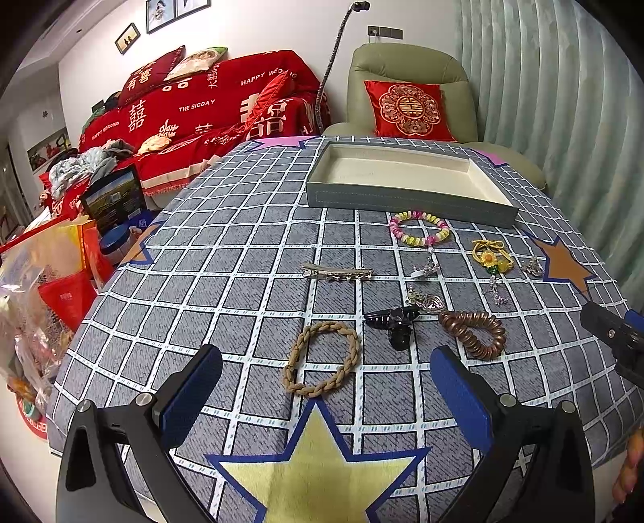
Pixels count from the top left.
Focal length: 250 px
Prompt: How far apart, point to point, are pixel column 506, row 178 and pixel column 457, row 208, in cm? Use a full sentence.
Response: Measured point to point, pixel column 506, row 178 and pixel column 457, row 208 are 33.2 cm apart.

Prompt: distance from camera to pixel column 138, row 302, in cm? Use a full sentence.
Response: Measured from the camera, pixel column 138, row 302 is 20.4 cm away.

Prompt: What's the camera's distance to pixel column 149, row 205, in cm? Use a full sentence.
Response: Along the camera's viewing axis, pixel column 149, row 205 is 122.7 cm out.

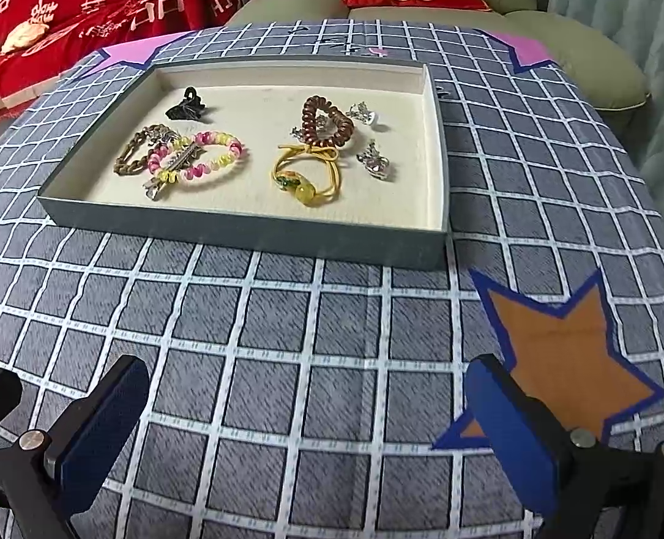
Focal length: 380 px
Prompt: How far apart, point to point, are pixel column 402, row 308 and pixel column 493, row 409, in cm? Use a full sentence.
Response: Measured point to point, pixel column 402, row 308 and pixel column 493, row 409 are 11.3 cm apart.

Prompt: distance from camera to pixel column 376, row 467, in cm? Use a full sentence.
Response: Measured from the camera, pixel column 376, row 467 is 15.6 cm away.

Prompt: What's the camera's distance to pixel column 375, row 79, in cm? Use a full sentence.
Response: Along the camera's viewing axis, pixel column 375, row 79 is 32.4 cm out.

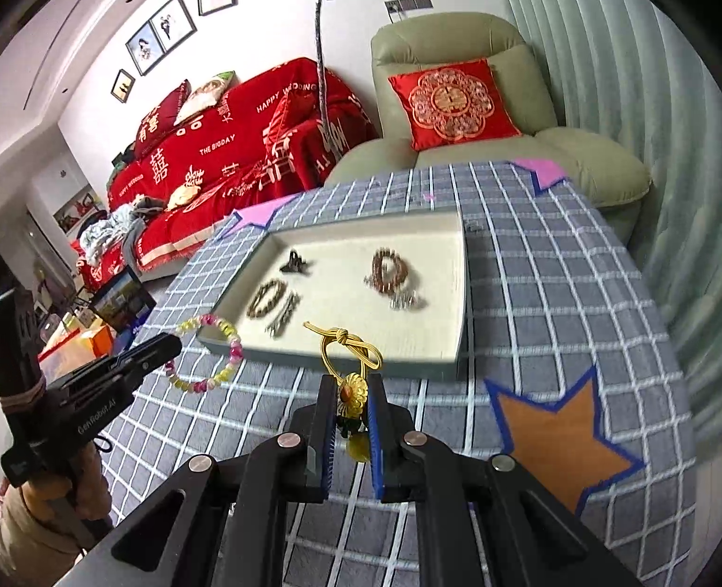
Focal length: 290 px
Prompt: How far apart, point to point, are pixel column 149, row 447 and pixel column 276, row 333, in cm? Use a full sentence.
Response: Measured point to point, pixel column 149, row 447 and pixel column 276, row 333 are 22.4 cm apart.

Prompt: distance from camera to pixel column 424, row 300, in cm? Use a full sentence.
Response: Measured from the camera, pixel column 424, row 300 is 28.6 cm away.

Prompt: What's the camera's distance to pixel column 205, row 351, in cm? Use a full sentence.
Response: Along the camera's viewing axis, pixel column 205, row 351 is 33.2 cm out.

